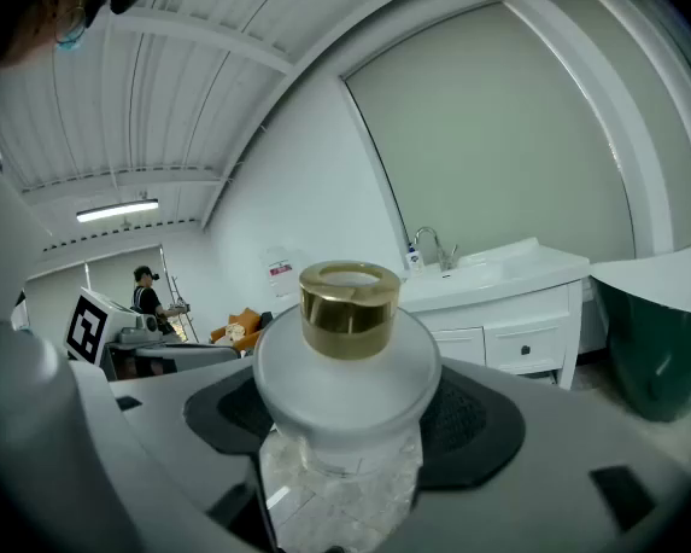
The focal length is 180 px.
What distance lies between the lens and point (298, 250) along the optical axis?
174.6cm

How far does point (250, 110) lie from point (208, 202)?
2.228 metres

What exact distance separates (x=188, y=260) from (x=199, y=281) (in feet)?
1.805

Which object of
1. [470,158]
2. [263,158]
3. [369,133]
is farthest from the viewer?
[263,158]

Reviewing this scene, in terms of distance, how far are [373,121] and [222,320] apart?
174.78 inches

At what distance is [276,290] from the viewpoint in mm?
1668

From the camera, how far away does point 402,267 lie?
115.0cm

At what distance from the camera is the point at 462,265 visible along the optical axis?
0.891m

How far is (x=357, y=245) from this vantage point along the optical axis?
4.322ft

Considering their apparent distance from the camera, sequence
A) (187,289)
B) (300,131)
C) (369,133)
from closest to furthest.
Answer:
(369,133) → (300,131) → (187,289)

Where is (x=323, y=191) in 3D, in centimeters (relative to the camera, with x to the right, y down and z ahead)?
(-17.8, -69.1, 138.2)

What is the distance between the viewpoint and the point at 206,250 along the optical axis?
11.892 ft

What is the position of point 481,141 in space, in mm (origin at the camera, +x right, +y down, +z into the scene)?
(830, -808, 780)

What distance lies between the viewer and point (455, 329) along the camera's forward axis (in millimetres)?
578

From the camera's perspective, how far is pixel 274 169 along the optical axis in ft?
5.609

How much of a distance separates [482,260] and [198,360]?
111.3 centimetres

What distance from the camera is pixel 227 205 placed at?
2.663 metres

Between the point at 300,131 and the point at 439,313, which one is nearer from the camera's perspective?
the point at 439,313

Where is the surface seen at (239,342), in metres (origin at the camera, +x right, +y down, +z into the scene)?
(-1.182, 0.743, 1.820)

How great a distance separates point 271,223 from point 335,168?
3.434 feet

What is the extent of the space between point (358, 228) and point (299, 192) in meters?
0.732

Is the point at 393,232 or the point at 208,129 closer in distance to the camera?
the point at 393,232
